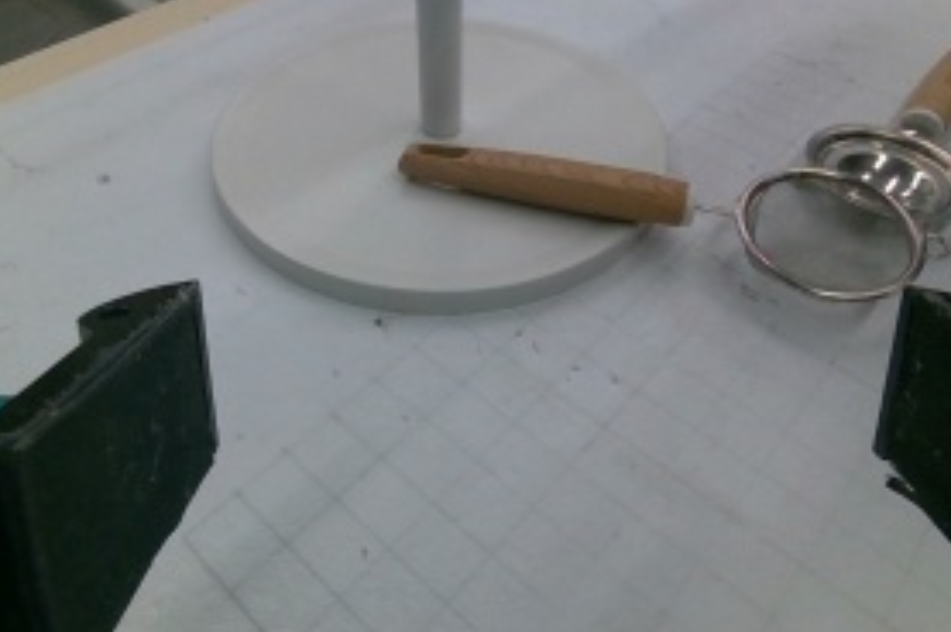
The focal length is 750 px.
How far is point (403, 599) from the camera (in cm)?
21.1
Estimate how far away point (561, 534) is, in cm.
22.6
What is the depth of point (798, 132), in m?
0.37
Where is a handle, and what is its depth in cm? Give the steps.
Location: (599, 190)
Edge pixels: (403, 158), (688, 205)
Apparent span = √((688 - 403)² + (205 - 158)²) = 289 px
True span ≈ 11.8 cm
Distance from the camera = focal length × true span / apparent span = 750 × 11.8 / 289 = 30.6 cm
